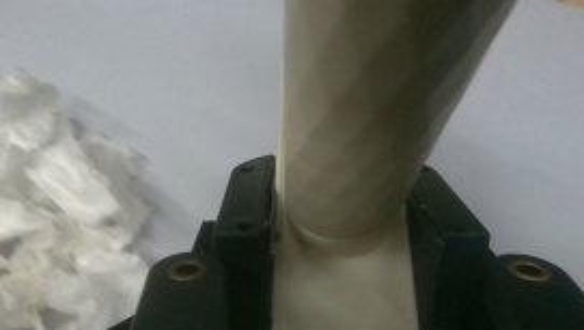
Depth estimate for point [85, 134], please. About 0.234 m.
How much distance lies between point [80, 33] and the scraps seen at [33, 238], point to point? About 0.153 m.
Say how far point [85, 134] is from point [395, 16]. About 0.223 m.
Need depth of the scraps seen at [33, 238] from the camera. About 0.176 m.
Determine the distance from point [199, 177] to point [5, 95]. About 0.089 m.
the depth at point [173, 231]? About 0.204 m.
Give me the depth of point [80, 33]. About 0.281 m.
